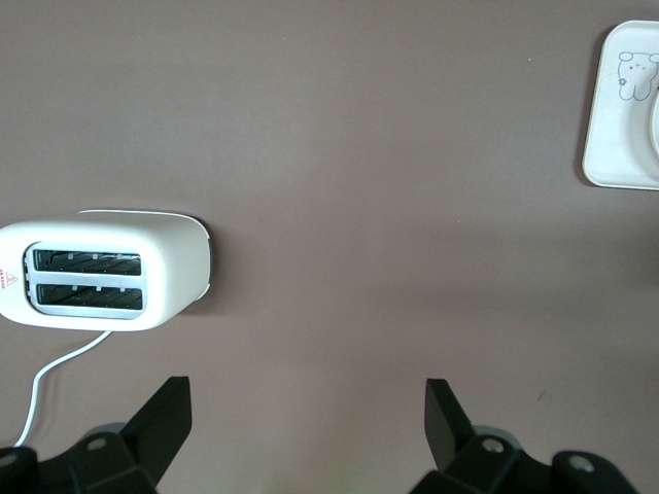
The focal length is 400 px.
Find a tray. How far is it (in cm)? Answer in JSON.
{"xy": [608, 143], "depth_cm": 56.5}
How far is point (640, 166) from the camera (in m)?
0.569
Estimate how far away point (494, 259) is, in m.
0.604
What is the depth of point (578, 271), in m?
0.603
